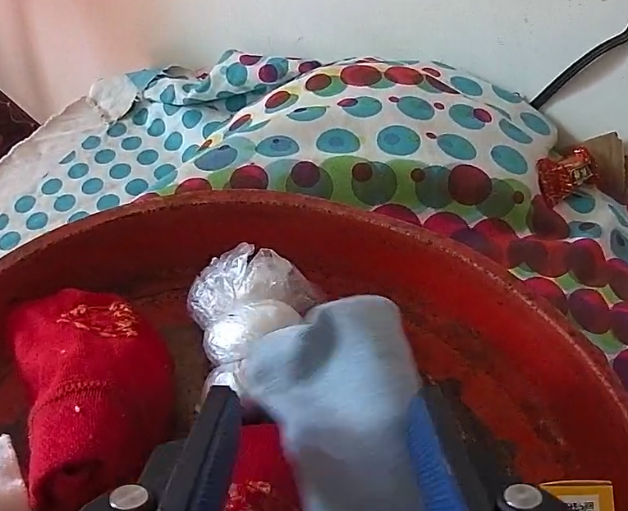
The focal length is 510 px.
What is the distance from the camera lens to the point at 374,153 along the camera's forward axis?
274 mm

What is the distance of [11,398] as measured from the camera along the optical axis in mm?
183

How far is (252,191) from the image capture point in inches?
8.66

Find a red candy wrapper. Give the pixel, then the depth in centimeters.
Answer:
(571, 173), 28.6 centimeters

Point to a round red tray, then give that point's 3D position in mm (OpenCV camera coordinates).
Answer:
(538, 322), at (93, 27, 195)

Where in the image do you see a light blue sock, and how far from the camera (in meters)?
(358, 438), 0.120 meters

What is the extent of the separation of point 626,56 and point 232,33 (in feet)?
1.253

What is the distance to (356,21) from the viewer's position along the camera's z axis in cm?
39.3

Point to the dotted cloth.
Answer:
[407, 142]

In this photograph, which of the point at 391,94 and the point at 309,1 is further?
the point at 309,1

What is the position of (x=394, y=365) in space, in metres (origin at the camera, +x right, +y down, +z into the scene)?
(0.022, 0.029, 0.132)

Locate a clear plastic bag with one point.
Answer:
(239,294)

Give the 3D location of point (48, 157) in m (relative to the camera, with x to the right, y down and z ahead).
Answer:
(-0.293, -0.110, 0.495)

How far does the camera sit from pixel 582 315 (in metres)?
0.241

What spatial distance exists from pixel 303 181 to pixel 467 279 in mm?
100

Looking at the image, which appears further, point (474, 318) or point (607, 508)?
point (474, 318)

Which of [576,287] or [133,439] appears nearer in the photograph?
[133,439]

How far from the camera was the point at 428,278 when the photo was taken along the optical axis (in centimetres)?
22.0

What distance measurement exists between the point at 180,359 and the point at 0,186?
39.5 centimetres

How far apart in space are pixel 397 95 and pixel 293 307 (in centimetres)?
18.1

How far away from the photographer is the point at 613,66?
277 mm

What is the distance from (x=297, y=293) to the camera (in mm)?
188
